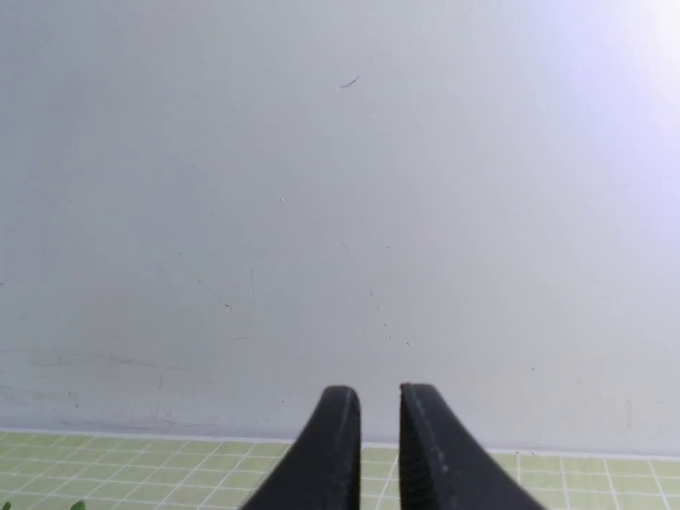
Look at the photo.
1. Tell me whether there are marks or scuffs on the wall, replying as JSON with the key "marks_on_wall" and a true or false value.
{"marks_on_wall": true}
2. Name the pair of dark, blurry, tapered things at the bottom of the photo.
Gripper fingers
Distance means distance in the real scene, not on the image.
3. Tell me the distance between point <213, 456> and point <346, 277>.
28.5 centimeters
4. Estimate the distance that separates point <582, 384> and point <304, 142>.
43.8 centimeters
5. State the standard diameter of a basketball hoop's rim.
18 inches (about 46 cm)
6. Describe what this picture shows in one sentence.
Two dark gripper fingers reach up from the bottom of the view in front of a scuffed, pale wall and a greenish tiled surface with light grout lines.
7. How far would I have to move to get from the pale wall at <344, 213> to point <198, 149> in a straight line?
20.1 centimeters
8. So how far is point <223, 355> from point <552, 283>?
43.0 centimeters
